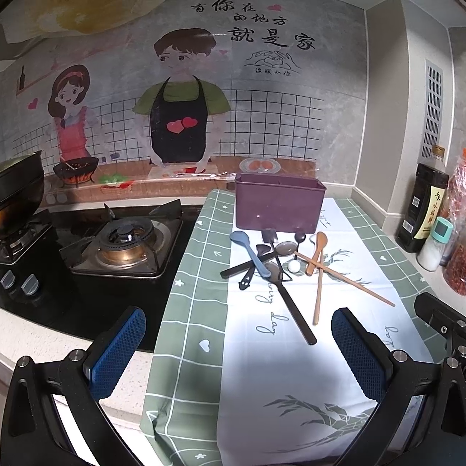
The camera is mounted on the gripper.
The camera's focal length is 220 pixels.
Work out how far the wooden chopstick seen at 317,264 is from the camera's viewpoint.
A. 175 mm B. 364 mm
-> B. 364 mm
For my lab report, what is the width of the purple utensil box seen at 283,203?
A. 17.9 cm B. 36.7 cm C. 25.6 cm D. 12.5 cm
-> A. 17.9 cm
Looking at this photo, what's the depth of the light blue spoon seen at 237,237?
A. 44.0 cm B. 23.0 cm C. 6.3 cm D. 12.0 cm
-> A. 44.0 cm
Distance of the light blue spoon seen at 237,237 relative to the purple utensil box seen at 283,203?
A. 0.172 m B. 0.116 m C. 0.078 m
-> B. 0.116 m
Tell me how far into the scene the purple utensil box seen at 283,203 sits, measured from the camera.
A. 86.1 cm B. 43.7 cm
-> B. 43.7 cm
